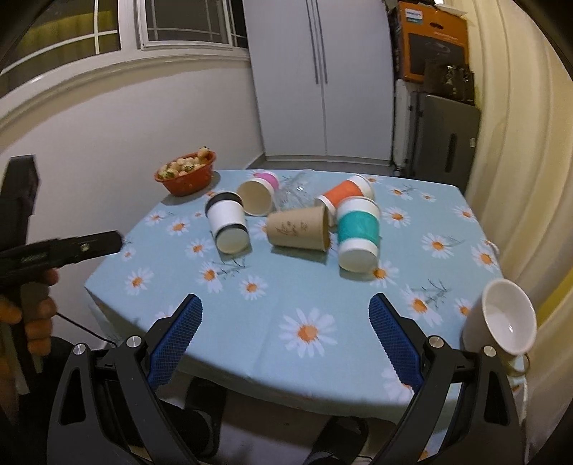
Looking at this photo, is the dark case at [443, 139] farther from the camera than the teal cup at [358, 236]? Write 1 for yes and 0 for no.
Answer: 1
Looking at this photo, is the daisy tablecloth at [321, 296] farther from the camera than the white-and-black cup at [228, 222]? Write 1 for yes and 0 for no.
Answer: 0
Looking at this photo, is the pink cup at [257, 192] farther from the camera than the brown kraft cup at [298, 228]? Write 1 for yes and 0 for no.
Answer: 1
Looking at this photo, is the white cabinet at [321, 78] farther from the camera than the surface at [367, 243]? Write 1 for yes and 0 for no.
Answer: 1
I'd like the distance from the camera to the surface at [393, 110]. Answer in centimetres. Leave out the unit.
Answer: 122.4
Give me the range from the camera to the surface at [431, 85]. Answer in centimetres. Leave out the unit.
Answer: 74.0
